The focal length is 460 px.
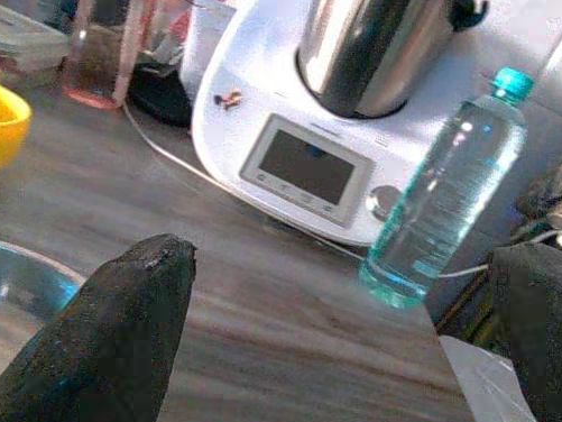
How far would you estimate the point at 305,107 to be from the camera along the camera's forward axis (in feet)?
1.632

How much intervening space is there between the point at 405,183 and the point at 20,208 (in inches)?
13.95

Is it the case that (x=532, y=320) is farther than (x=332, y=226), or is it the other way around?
(x=332, y=226)

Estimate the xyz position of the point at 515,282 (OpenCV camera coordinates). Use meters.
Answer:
(0.048, 0.014, 0.090)

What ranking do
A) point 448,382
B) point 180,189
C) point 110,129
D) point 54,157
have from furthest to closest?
point 110,129, point 180,189, point 54,157, point 448,382

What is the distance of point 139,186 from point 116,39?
0.741 ft

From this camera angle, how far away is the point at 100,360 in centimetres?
6.2

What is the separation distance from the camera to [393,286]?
0.419 metres

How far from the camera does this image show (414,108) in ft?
1.739

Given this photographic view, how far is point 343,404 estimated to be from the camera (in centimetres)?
27.5

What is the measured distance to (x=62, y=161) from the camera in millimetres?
400

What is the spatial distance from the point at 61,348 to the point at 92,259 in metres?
0.250

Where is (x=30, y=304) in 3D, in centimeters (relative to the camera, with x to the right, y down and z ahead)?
(-11.9, 4.5, 21.8)

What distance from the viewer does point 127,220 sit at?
0.358 m

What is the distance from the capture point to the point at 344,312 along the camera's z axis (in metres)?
0.376

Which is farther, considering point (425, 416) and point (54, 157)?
point (54, 157)

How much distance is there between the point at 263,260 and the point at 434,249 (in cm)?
15.5

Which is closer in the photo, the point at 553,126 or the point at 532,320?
the point at 532,320

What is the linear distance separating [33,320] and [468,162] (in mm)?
327

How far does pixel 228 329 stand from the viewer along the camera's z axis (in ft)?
0.963

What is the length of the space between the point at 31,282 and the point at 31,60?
0.348 metres

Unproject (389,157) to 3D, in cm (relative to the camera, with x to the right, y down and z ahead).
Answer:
(11.9, -5.8, 49.2)

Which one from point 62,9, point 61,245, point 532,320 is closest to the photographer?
point 532,320
